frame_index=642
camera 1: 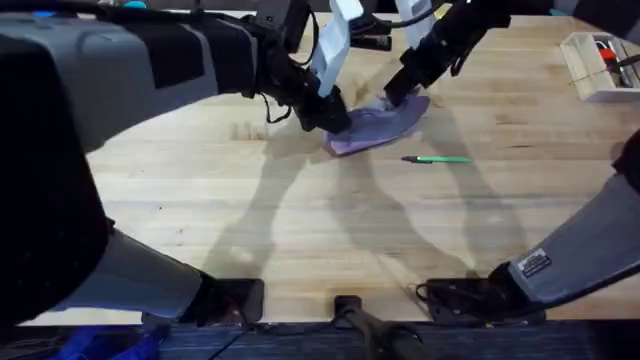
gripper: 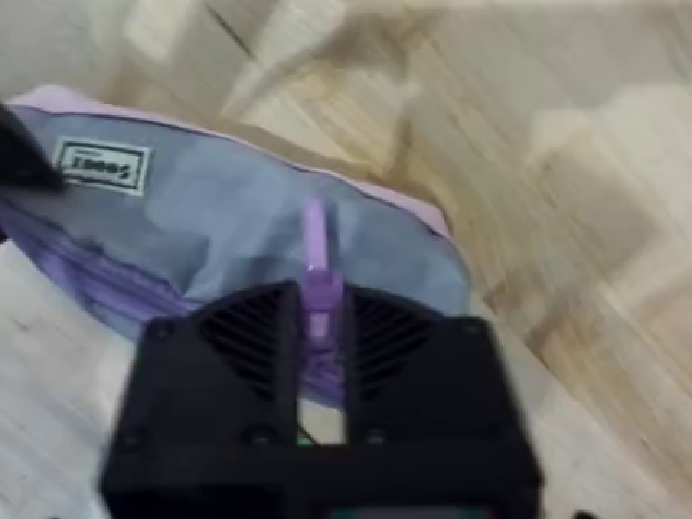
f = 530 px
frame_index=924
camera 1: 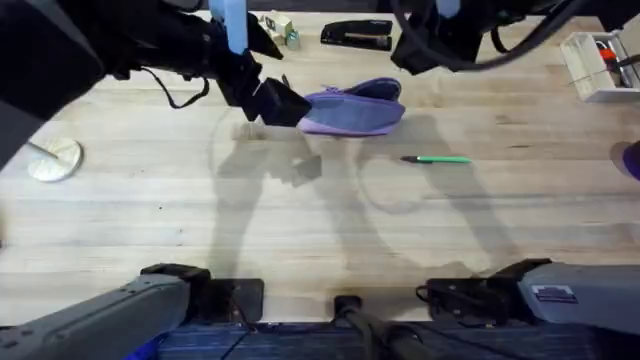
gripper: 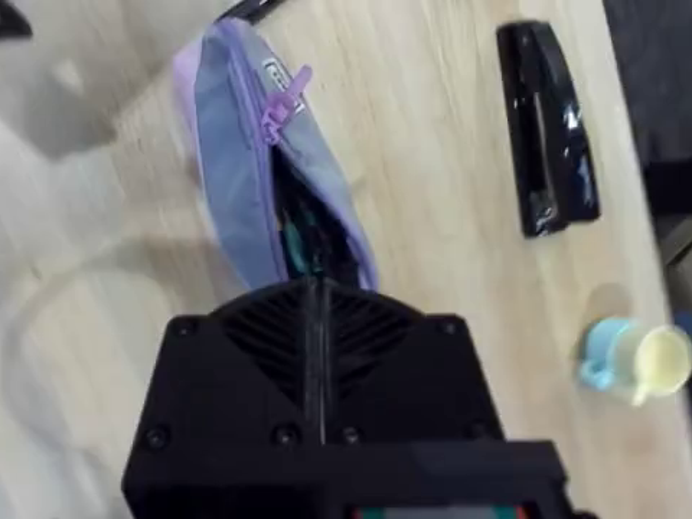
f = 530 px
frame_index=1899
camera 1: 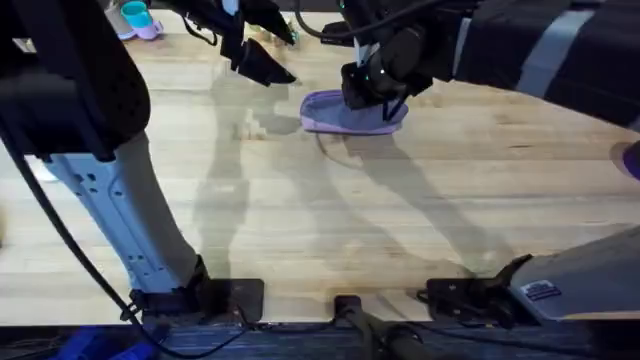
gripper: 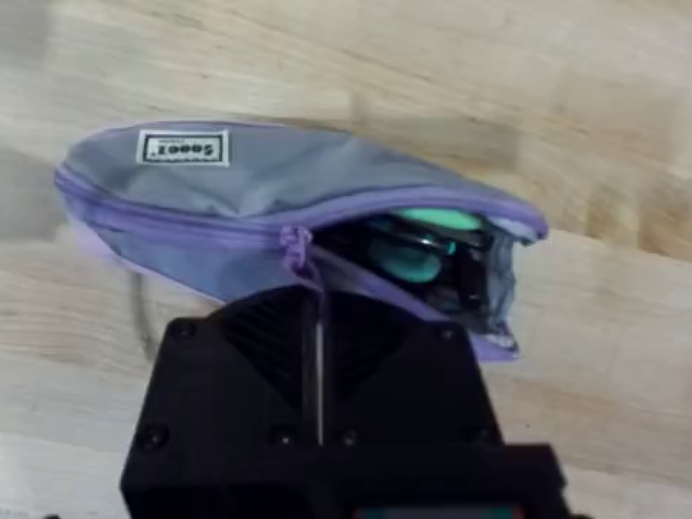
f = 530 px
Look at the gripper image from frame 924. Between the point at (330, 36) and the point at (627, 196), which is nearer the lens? The point at (330, 36) sits closer.
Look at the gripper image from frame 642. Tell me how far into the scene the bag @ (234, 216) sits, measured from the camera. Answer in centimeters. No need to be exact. I'd say 22 cm.
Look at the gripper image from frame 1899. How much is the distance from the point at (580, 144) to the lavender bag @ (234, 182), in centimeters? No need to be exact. 20 cm
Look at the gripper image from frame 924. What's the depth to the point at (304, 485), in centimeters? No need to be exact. Depth: 9 cm.
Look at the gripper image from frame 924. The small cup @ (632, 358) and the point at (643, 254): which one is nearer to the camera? The small cup @ (632, 358) is closest.
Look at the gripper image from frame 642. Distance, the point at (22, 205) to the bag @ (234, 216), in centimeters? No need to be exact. Close to 8 cm.
